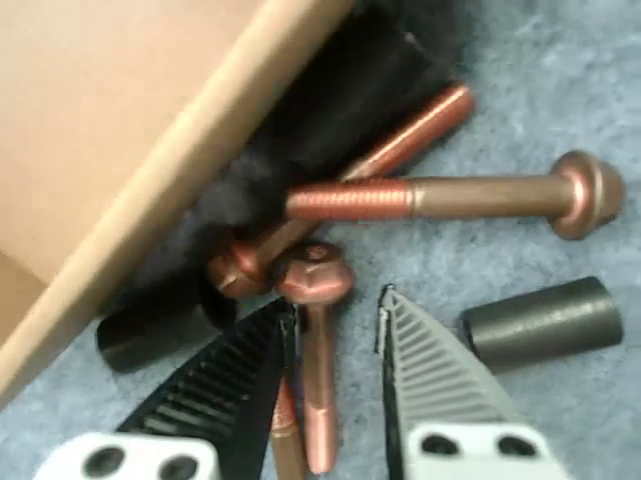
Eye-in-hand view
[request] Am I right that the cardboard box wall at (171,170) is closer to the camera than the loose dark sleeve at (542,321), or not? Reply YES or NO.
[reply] YES
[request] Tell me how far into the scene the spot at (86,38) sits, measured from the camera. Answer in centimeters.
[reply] 11.0 centimeters
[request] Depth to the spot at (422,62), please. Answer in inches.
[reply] 3.7 inches
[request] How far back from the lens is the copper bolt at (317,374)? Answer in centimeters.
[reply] 12.7 centimeters
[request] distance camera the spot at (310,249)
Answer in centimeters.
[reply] 11.7 centimeters
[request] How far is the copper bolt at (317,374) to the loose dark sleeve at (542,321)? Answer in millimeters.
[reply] 60 millimeters
